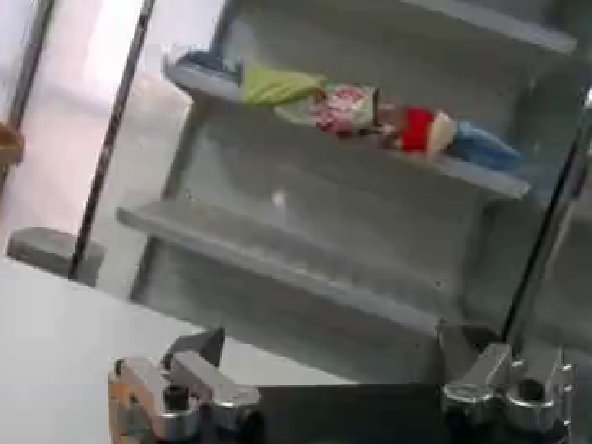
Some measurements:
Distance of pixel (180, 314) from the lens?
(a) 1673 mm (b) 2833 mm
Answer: a
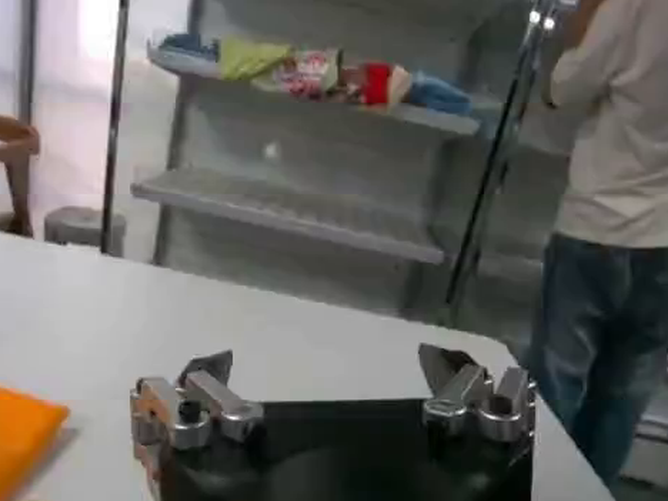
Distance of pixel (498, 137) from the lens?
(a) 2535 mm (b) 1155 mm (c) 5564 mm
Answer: b
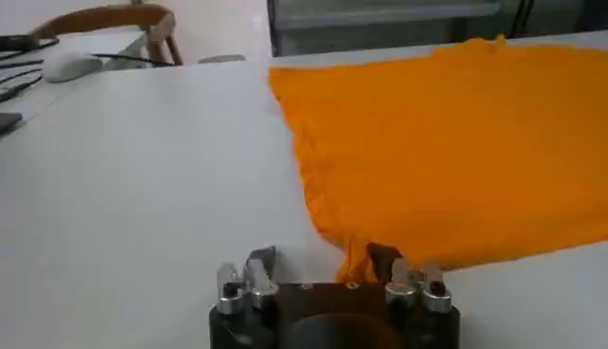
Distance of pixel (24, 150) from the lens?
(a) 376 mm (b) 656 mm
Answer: a
